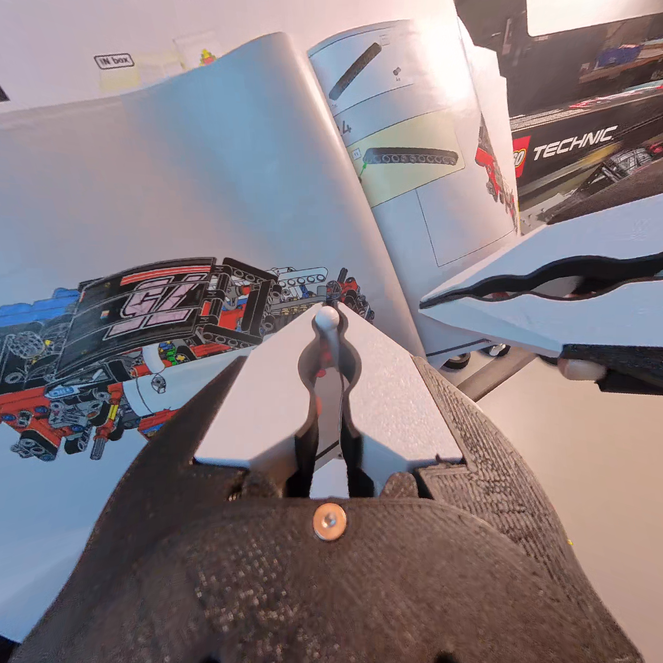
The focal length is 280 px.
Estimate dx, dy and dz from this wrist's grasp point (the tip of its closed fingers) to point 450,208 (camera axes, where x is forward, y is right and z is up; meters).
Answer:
(0.024, 0.076, 0.064)

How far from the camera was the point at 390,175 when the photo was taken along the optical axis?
16.4 centimetres

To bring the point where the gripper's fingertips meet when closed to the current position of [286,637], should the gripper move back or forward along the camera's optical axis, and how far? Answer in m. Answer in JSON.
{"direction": "back", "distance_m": 0.114}

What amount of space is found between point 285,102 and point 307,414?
0.13 metres

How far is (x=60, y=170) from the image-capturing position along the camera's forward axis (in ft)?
0.32

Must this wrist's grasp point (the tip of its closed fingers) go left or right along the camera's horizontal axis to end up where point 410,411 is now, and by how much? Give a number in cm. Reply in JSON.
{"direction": "right", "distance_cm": 2.2}

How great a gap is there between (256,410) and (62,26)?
16.1 centimetres

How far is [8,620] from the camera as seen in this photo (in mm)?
122

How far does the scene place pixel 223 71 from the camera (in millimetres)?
108

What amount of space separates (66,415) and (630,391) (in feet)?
0.75

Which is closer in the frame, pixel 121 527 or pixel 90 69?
pixel 121 527

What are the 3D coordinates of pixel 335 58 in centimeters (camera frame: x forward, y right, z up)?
(14.4, 0.2, 14.1)

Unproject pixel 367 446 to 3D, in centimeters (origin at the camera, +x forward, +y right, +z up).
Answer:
(6.9, 0.9, -2.8)

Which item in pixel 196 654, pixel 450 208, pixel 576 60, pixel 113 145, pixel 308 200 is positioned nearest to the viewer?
pixel 196 654

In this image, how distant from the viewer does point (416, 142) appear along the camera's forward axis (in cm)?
16.5

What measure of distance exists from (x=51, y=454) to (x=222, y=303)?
91mm

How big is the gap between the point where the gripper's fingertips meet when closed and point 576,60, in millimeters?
433

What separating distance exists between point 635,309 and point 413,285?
0.333 feet

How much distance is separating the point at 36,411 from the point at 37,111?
105mm

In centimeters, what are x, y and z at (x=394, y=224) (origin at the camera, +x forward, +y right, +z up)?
(17.2, 3.9, 6.6)

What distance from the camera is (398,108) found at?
15.9 cm

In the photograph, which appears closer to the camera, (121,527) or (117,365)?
(121,527)

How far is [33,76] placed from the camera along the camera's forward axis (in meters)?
0.10

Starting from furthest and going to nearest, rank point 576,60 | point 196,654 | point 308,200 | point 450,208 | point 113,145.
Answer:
point 576,60 → point 450,208 → point 308,200 → point 113,145 → point 196,654

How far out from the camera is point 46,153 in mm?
94

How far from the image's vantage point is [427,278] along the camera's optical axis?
18.2 cm
